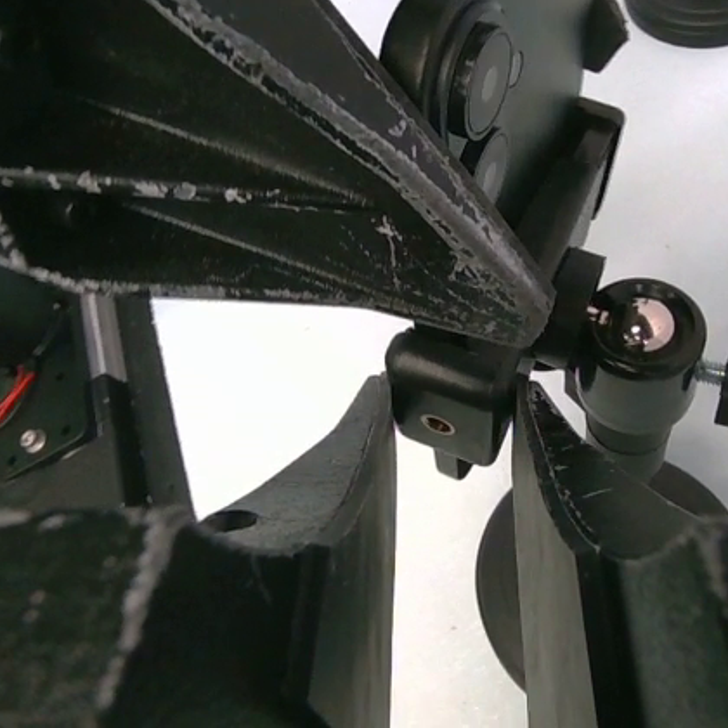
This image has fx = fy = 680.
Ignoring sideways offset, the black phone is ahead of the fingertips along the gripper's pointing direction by 1.0 cm.
